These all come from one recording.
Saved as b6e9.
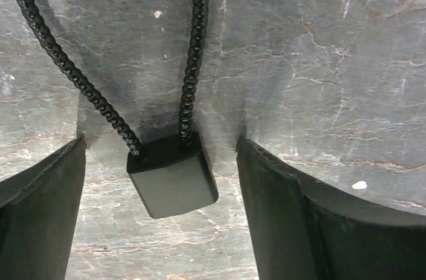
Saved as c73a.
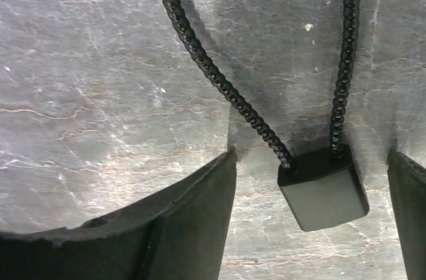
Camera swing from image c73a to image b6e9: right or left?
right

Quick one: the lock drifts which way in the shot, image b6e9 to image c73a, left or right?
right

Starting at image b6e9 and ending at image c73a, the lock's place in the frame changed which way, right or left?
right

